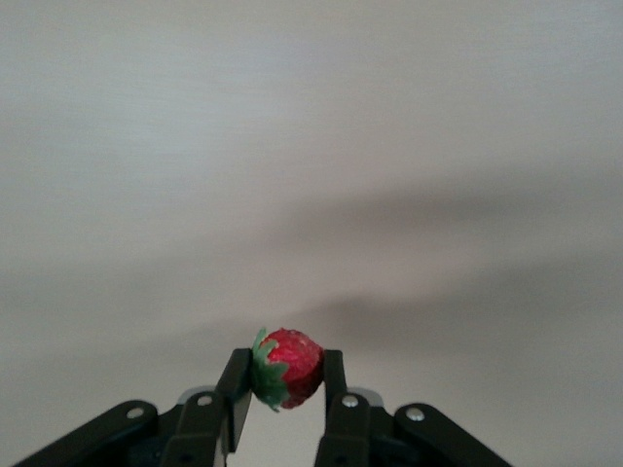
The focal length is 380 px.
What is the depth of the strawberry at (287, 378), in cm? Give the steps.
Actual size ≈ 2.9 cm
Endpoints: (287, 330), (287, 408)
Apparent size = 408 - 330 = 78 px
Distance from the camera = focal length × actual size / apparent size = 380 × 2.9 / 78 = 14.1 cm
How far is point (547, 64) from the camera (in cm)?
19.2
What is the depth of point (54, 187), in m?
0.216
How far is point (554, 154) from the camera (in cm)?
20.1
